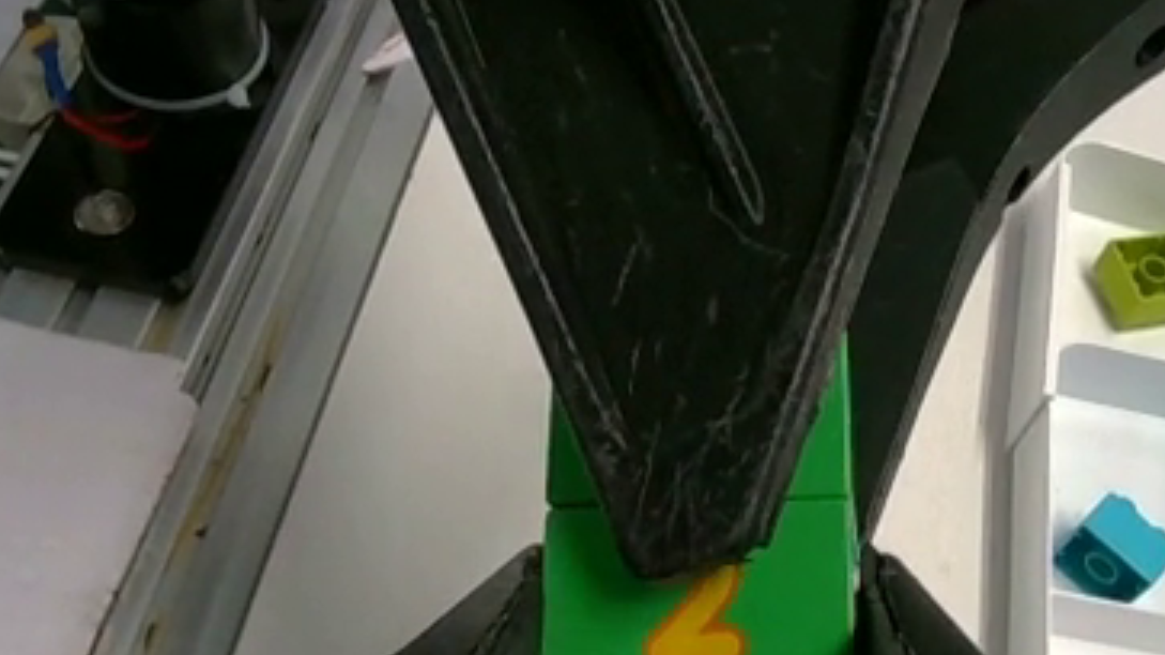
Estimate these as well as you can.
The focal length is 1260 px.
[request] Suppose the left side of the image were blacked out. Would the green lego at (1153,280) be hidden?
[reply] no
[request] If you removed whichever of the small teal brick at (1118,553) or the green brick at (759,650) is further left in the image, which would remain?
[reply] the small teal brick
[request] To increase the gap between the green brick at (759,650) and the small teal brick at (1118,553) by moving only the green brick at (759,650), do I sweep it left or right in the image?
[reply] left
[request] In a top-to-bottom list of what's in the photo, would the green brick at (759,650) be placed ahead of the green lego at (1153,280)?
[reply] no
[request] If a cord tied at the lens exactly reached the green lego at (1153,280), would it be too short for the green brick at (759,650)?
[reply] no
